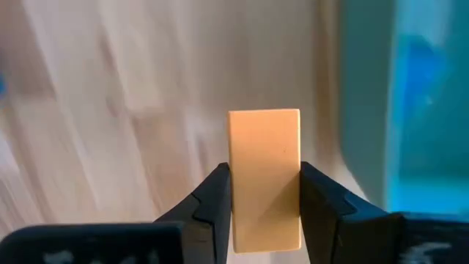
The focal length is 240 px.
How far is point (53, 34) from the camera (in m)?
0.15
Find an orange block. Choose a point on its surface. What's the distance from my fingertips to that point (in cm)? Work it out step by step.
Where the fingertips would meet: pixel (261, 173), depth ~ 10.9 cm
Orange block: pixel (264, 178), depth ~ 9.2 cm
Forward = object depth - fingertip depth = 9.2 - 10.9 = -1.7 cm
Right of the fingertips ~ 0.0 cm
Down from the fingertips ~ -0.1 cm
Distance = sqrt(forward**2 + right**2 + down**2) = sqrt((-1.7)**2 + 0.0**2 + (-0.1)**2) = 1.7 cm
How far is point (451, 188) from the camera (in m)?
0.18
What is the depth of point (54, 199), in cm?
18.6
